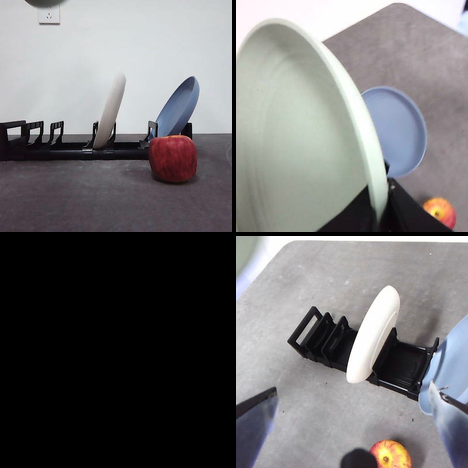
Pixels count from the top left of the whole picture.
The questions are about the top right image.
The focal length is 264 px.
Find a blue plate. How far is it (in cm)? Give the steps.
Location: (396, 131)
Edge pixels: (385, 86), (413, 169)
Size in pixels = √((413 - 385)² + (169 - 86)²) = 88 px
Physical size ≈ 18.1 cm
Depth = focal length · physical size / size in pixels = 264 · 18.1 / 88 = 54.3 cm
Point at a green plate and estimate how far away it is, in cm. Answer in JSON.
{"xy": [292, 145], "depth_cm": 18.7}
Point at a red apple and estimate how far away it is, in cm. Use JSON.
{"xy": [440, 211], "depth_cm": 51.2}
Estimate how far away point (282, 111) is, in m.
0.190
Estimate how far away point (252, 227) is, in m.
0.223
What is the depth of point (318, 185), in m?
0.175
